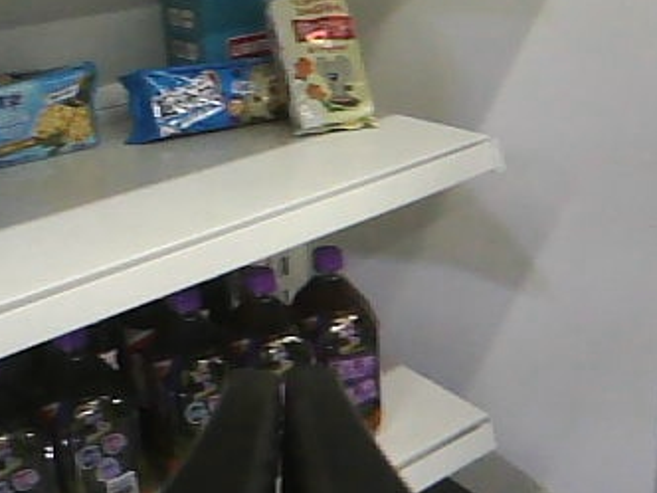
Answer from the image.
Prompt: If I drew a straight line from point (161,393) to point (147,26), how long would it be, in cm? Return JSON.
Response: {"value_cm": 43}

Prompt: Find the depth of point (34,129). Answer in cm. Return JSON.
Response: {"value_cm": 94}

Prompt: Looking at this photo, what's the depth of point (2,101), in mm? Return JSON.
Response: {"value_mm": 906}

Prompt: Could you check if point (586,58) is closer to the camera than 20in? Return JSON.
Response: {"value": false}

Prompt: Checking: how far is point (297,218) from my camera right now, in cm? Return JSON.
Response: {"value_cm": 82}

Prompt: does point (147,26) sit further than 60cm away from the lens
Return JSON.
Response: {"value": true}

